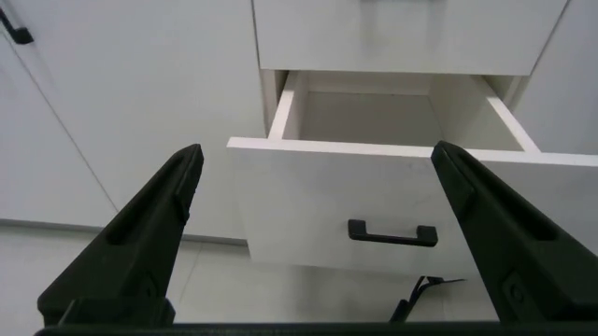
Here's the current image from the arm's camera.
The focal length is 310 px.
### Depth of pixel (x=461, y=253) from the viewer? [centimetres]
about 38.5 cm

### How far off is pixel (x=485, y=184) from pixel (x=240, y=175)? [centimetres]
about 26.3 cm

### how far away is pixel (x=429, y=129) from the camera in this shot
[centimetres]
about 62.5 cm

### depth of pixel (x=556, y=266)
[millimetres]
about 71 mm

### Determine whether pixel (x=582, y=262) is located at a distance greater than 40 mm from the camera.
yes

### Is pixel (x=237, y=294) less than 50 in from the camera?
yes

